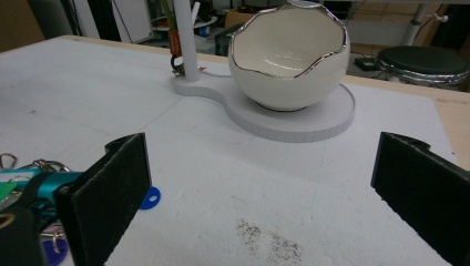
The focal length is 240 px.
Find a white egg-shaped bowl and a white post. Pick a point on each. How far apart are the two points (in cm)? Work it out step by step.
White egg-shaped bowl: pixel (289, 52), depth ≈ 31.4 cm
White post: pixel (186, 45), depth ≈ 32.7 cm
Offset in the image plane ≈ 13.8 cm
Depth offset = 32.7 − 31.4 = 1.3 cm
Distance = √(offset in the image plane² + depth offset²) = √(13.8² + 1.3²) = 13.9 cm
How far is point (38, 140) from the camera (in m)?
0.272
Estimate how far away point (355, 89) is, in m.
0.356
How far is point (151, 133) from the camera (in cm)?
27.8
